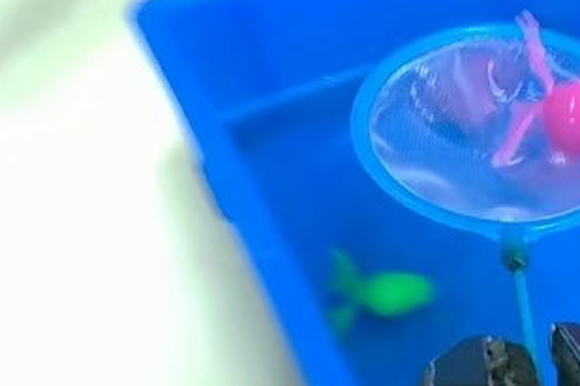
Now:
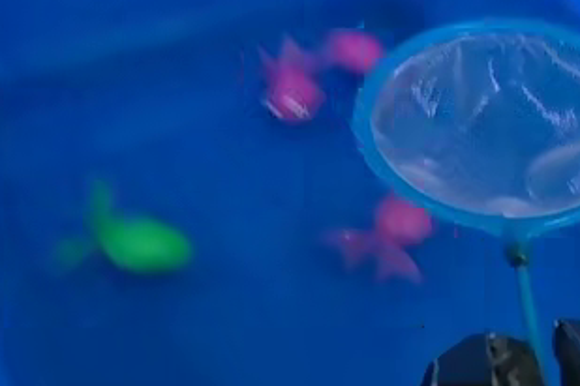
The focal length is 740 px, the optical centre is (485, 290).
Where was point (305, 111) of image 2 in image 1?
[488, 126]
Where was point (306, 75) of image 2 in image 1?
hidden
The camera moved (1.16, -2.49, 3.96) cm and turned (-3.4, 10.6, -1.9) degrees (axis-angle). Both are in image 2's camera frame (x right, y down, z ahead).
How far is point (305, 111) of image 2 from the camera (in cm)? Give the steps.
Match in image 1: (488, 126)
Lens distortion: small
Corrected for the turn = (488, 126) rotated by (3.4, -10.6, 1.9) degrees = (355, 74)
Shift in x = 355 - 305 = 50 px
Pixels from centre = 355 - 485 = -130 px
Depth = (focal length * move right - pixels from centre * move ahead) / shift = (740 * 1.16 - (-130) * 3.96) / 50 = (858.4 - (-514.8)) / 50 = 1373.2 / 50 = 27.5 cm
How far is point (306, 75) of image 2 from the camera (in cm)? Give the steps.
Match in image 1: hidden, so can't triangulate
Depth by eye ~ 27.6 cm
